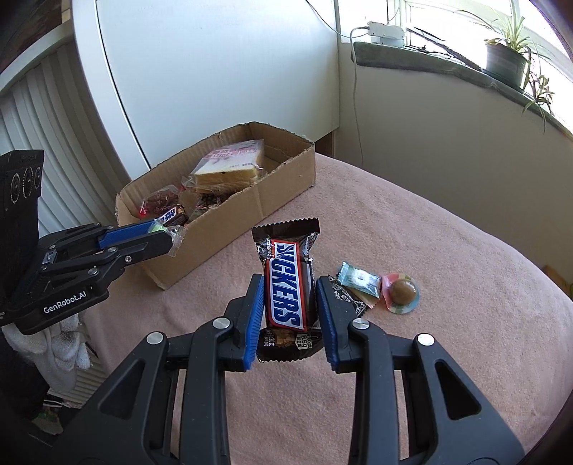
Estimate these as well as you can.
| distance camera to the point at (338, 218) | 0.264 m. |
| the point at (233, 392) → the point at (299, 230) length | 0.148 m. |
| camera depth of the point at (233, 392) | 0.142 m. |
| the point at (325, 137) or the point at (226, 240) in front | The point at (226, 240). |
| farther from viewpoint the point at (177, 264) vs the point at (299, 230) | The point at (177, 264). |
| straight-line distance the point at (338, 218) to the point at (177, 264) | 0.193 m. |
